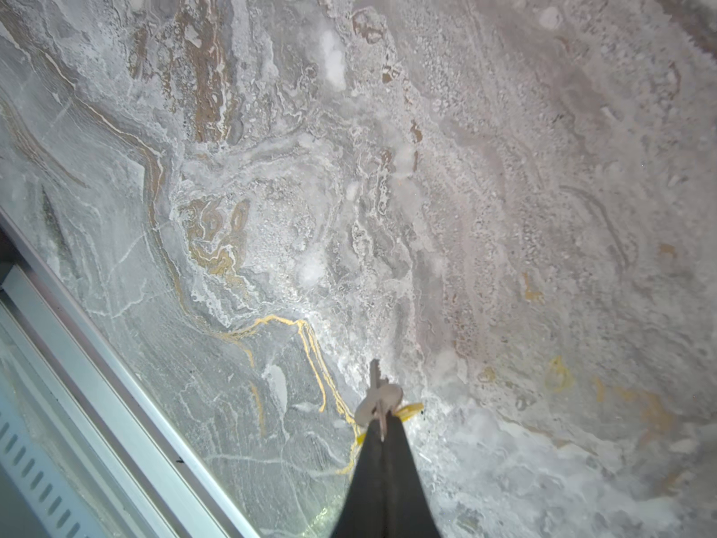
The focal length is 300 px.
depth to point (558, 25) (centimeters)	13.9
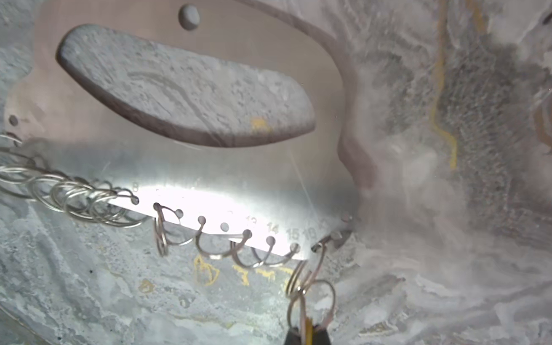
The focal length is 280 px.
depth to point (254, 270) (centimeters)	13.8
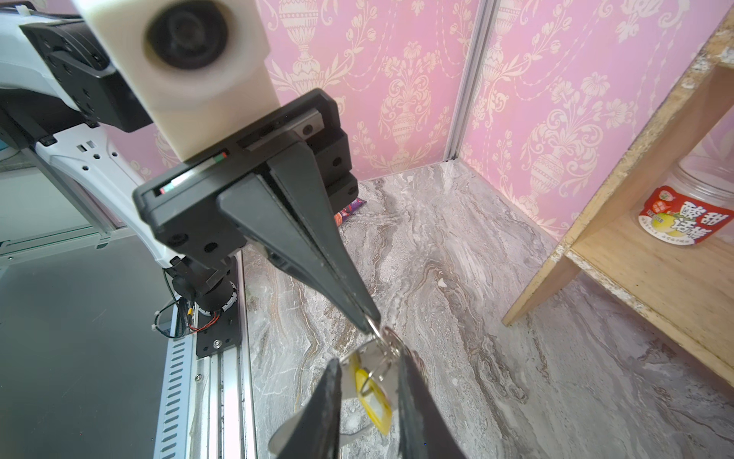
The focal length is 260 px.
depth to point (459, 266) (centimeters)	58.0
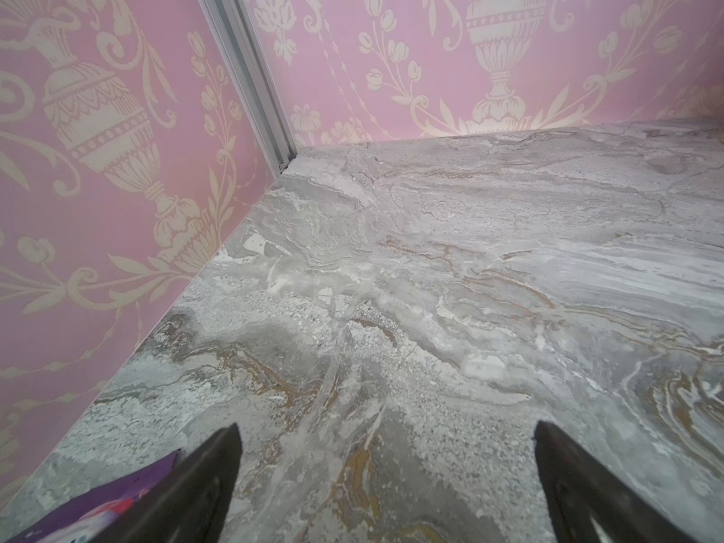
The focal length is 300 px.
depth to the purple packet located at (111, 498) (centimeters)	15.9
